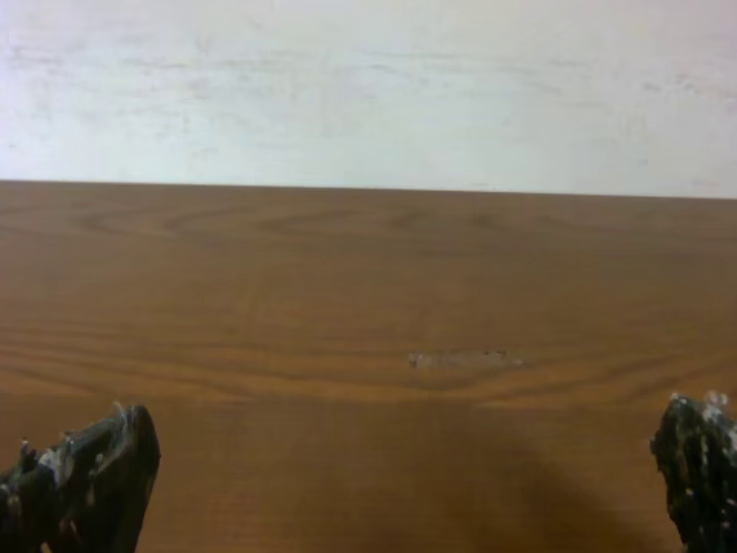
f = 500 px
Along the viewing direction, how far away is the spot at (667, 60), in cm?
around 51.4 cm

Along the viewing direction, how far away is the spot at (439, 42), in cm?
around 51.9 cm

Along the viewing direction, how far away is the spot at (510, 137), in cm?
around 56.7 cm

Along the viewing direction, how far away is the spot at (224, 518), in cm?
around 25.8 cm

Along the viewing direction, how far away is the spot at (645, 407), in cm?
around 31.2 cm

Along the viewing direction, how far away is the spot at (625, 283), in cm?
around 43.2 cm

